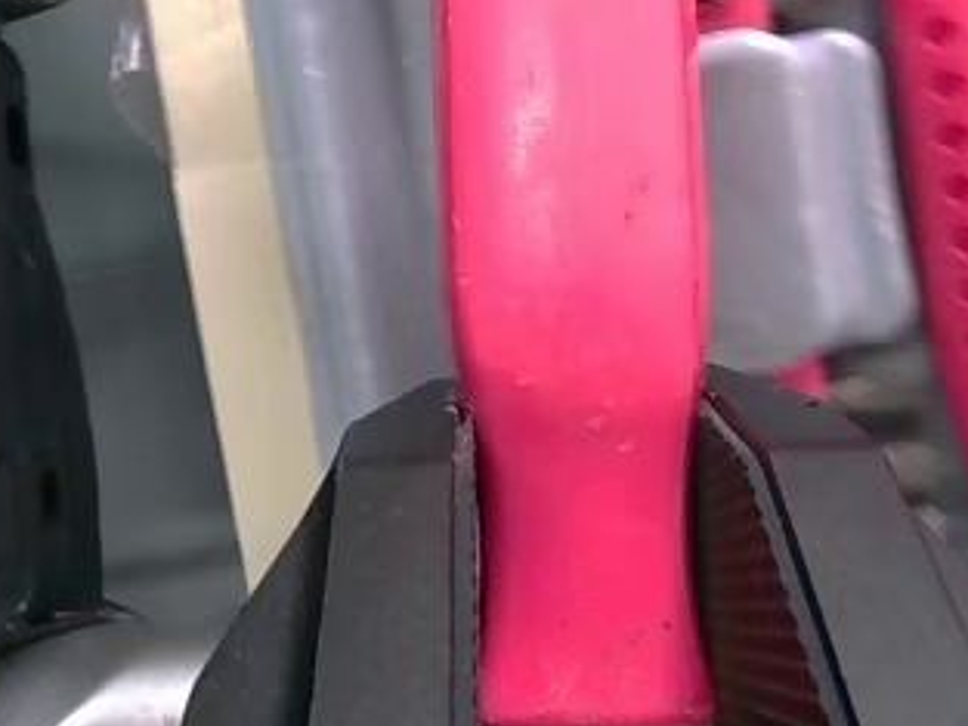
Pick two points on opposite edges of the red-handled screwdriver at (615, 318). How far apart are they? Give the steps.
True size ≈ 1.8 cm
Endpoints: (456, 327), (703, 314)
Size in pixels = sqrt((703 - 456)^2 + (327 - 314)^2) = 247 px
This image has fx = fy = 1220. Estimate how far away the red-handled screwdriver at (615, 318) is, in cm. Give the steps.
Distance from the camera = focal length * true size / size in pixels = 1220 * 1.8 / 247 = 8.9 cm
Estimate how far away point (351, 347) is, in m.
0.13
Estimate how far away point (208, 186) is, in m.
0.16
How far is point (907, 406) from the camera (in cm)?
12.2
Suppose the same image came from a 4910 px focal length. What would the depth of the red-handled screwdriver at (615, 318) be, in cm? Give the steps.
Distance from the camera = focal length * true size / size in pixels = 4910 * 1.8 / 247 = 35.8 cm
